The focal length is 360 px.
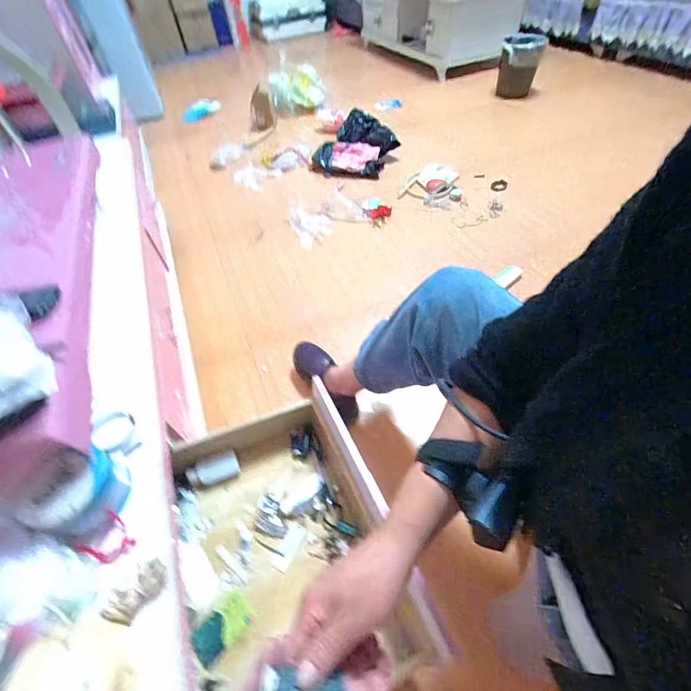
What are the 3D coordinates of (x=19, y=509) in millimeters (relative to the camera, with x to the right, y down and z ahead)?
(-333, 167, 370)

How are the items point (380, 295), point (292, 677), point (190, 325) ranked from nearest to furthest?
point (292, 677)
point (190, 325)
point (380, 295)

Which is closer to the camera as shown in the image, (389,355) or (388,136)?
(389,355)

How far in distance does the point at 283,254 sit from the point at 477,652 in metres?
1.114

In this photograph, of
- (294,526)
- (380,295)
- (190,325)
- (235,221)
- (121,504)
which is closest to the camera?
(121,504)

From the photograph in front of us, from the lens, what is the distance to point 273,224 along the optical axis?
1.313m

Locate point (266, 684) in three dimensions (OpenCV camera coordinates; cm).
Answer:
(-5.6, 23.8, 25.4)

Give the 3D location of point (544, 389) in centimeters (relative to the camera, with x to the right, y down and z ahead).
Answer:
(18.4, 4.1, 33.5)

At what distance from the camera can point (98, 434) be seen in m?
0.484

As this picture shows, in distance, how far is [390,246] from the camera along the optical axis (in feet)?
4.232

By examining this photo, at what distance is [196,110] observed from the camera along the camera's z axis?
6.832 feet

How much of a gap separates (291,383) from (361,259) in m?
0.549

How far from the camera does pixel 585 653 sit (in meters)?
0.278

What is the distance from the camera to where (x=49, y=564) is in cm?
35.5

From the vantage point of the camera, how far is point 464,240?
1.293 m

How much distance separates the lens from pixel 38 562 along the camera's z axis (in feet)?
1.146

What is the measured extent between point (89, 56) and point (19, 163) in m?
0.749

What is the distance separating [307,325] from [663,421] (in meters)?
0.838

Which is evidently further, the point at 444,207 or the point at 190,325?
the point at 444,207

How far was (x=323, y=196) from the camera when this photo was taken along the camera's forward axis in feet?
4.655

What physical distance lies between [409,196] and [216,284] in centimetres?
81.0

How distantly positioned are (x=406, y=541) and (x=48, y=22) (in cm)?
167.0

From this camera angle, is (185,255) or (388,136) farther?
(388,136)
